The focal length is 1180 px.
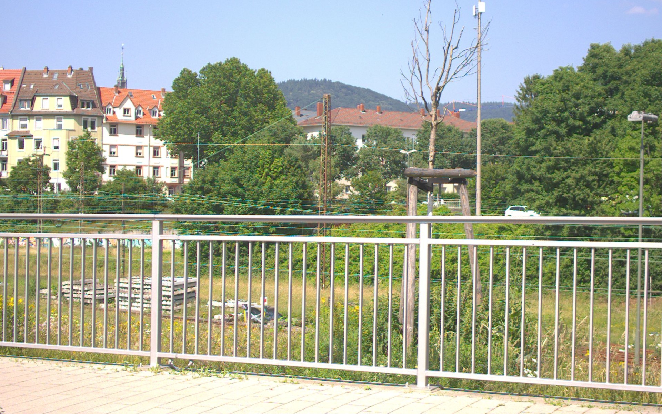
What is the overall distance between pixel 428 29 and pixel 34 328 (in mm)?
4525

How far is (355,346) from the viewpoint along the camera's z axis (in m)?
10.5

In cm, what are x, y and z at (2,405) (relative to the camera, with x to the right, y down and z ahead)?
(-238, 147, 864)

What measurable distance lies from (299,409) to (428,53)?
13.1ft

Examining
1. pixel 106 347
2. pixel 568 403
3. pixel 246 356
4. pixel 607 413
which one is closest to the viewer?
pixel 607 413

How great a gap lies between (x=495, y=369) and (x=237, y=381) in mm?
2227

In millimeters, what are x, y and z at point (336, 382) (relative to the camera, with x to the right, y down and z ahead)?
(63, 1485, 9835)

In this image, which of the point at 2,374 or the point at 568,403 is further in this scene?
the point at 2,374

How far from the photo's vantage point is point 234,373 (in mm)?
10490

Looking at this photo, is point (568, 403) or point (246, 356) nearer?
point (568, 403)

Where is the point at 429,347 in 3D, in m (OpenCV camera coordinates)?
(0.90, 1.30, 10.65)

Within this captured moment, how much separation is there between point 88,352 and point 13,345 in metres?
0.81

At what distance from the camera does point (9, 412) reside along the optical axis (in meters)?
8.30

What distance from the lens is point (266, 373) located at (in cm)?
1039

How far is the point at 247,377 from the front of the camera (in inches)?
391

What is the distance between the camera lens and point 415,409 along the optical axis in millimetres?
8308

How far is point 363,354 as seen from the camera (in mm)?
10750

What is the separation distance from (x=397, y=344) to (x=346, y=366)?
76cm

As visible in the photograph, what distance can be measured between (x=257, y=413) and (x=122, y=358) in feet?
10.9

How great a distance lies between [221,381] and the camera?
31.6 ft

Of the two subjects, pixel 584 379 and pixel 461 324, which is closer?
pixel 584 379

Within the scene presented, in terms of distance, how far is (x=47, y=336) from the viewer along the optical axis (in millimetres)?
10874

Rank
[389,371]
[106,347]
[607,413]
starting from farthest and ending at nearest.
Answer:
[106,347]
[389,371]
[607,413]
